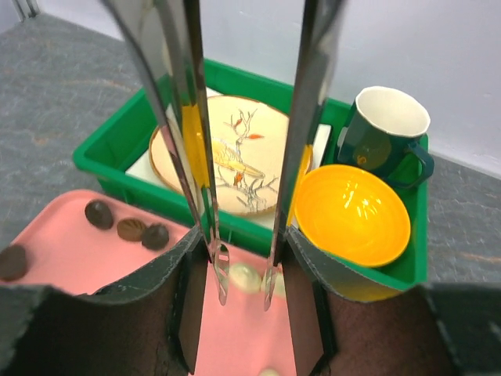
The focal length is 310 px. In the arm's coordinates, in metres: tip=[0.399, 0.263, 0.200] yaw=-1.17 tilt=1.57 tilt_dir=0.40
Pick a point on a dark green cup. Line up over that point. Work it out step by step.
Dark green cup: at (402, 117)
Where the gripper would land: (226, 333)
Error right in the picture ≈ 0.189 m
Error up in the picture ≈ 0.209 m
Picture right, in the arm's axes = (cos(yaw), sin(yaw)) = (cos(-1.17), sin(-1.17)) = (0.390, -0.921)
Picture up, in the arm's axes = (-sin(yaw), cos(yaw)) = (0.921, 0.390)
Move = error right · picture right + error up · picture up = 0.189 · (0.390, -0.921) + 0.209 · (0.921, 0.390) = (0.266, -0.093) m
Goal = tip + move = (0.399, 0.263) + (0.266, -0.093) = (0.665, 0.170) m
Distance to move = √(0.266² + (-0.093)²) = 0.282 m
Lined up before the move (within 0.02 m)? 0.282 ≥ 0.02, so no
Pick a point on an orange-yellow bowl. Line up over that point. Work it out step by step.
Orange-yellow bowl: at (350, 215)
Where the gripper would land: (226, 333)
Error right in the picture ≈ 0.134 m
Error up in the picture ≈ 0.121 m
Picture right, in the arm's axes = (cos(yaw), sin(yaw)) = (cos(-1.17), sin(-1.17)) = (0.390, -0.921)
Picture up, in the arm's axes = (-sin(yaw), cos(yaw)) = (0.921, 0.390)
Move = error right · picture right + error up · picture up = 0.134 · (0.390, -0.921) + 0.121 · (0.921, 0.390) = (0.164, -0.076) m
Goal = tip + move = (0.399, 0.263) + (0.164, -0.076) = (0.563, 0.187) m
Distance to move = √(0.164² + (-0.076)²) = 0.181 m
Lined up before the move (within 0.02 m)? 0.181 ≥ 0.02, so no
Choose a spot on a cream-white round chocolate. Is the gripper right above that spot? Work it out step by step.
Cream-white round chocolate: at (244, 276)
Where the gripper would land: (226, 333)
Error right in the picture ≈ 0.015 m
Error up in the picture ≈ 0.050 m
Picture right, in the arm's axes = (cos(yaw), sin(yaw)) = (cos(-1.17), sin(-1.17)) = (0.390, -0.921)
Picture up, in the arm's axes = (-sin(yaw), cos(yaw)) = (0.921, 0.390)
Move = error right · picture right + error up · picture up = 0.015 · (0.390, -0.921) + 0.050 · (0.921, 0.390) = (0.052, 0.006) m
Goal = tip + move = (0.399, 0.263) + (0.052, 0.006) = (0.451, 0.269) m
Distance to move = √(0.052² + 0.006²) = 0.052 m
Lined up (within 0.02 m)? 0.052 ≥ 0.02, so no
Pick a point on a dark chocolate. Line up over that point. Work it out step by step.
Dark chocolate: at (98, 213)
Where the gripper would land: (226, 333)
Error right in the picture ≈ -0.142 m
Error up in the picture ≈ 0.108 m
Picture right, in the arm's axes = (cos(yaw), sin(yaw)) = (cos(-1.17), sin(-1.17)) = (0.390, -0.921)
Picture up, in the arm's axes = (-sin(yaw), cos(yaw)) = (0.921, 0.390)
Move = error right · picture right + error up · picture up = -0.142 · (0.390, -0.921) + 0.108 · (0.921, 0.390) = (0.044, 0.173) m
Goal = tip + move = (0.399, 0.263) + (0.044, 0.173) = (0.443, 0.436) m
Distance to move = √(0.044² + 0.173²) = 0.179 m
Lined up before the move (within 0.02 m)? 0.179 ≥ 0.02, so no
